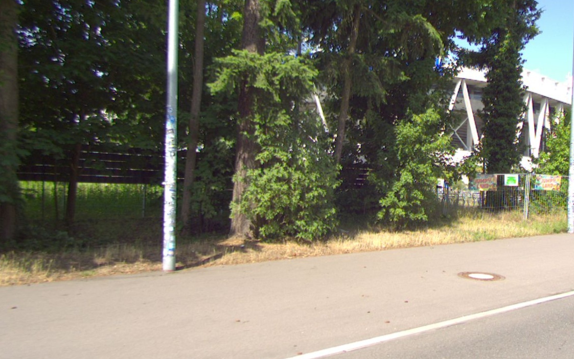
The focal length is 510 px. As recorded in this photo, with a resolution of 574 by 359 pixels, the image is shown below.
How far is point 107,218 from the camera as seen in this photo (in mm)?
15216

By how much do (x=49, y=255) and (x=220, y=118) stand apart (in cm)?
493

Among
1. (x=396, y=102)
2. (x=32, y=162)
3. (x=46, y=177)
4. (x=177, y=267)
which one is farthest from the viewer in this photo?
(x=396, y=102)

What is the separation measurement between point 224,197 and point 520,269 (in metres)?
7.37

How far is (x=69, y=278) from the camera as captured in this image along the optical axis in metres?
8.46

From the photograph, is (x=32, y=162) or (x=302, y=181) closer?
(x=302, y=181)

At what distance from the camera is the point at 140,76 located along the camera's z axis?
13.0 metres

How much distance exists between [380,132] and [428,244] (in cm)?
521

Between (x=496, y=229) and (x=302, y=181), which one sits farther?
(x=496, y=229)

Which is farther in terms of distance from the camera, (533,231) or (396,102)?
(396,102)

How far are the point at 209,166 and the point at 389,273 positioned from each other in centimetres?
656

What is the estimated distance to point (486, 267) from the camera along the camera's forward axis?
9.51 meters

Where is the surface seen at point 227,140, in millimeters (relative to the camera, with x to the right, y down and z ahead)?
(-1303, -836, 11792)

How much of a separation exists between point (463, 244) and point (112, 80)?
33.2 feet

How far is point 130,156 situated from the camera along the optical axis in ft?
43.4

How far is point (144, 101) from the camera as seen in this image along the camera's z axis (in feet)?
42.0

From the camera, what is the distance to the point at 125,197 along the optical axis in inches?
659

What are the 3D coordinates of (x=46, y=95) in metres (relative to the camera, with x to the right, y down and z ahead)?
(-5.93, -2.02, 13.82)

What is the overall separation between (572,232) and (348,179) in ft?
26.6

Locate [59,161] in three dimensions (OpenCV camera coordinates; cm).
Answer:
(-535, -40, 1304)

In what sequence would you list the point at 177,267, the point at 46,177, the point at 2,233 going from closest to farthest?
the point at 177,267 < the point at 2,233 < the point at 46,177

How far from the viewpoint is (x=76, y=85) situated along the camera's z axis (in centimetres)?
1220

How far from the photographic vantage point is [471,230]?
15.1m
